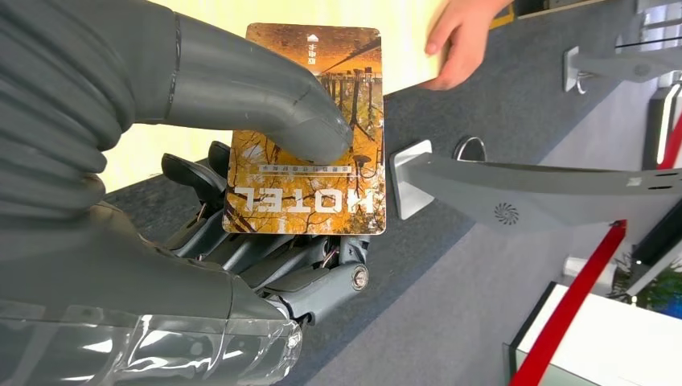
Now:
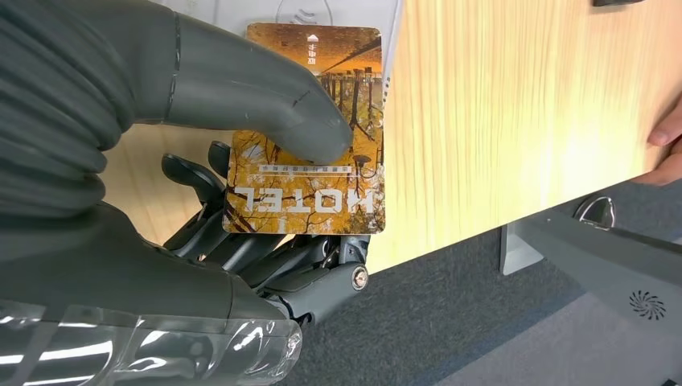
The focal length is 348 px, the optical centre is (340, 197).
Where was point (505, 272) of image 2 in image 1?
[403, 217]
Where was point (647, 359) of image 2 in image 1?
[532, 268]
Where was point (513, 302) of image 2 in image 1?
[417, 243]
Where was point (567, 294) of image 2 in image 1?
[461, 227]
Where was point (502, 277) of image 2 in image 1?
[402, 222]
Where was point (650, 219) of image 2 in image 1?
[513, 152]
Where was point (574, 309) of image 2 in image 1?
[469, 239]
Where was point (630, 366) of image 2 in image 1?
[521, 277]
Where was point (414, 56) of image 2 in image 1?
out of view
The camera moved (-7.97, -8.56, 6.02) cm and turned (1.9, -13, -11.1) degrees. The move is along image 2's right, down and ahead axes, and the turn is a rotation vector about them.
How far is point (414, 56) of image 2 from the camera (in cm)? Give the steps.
In image 1: out of view, so can't triangulate
Estimated depth ≈ 21.6 cm
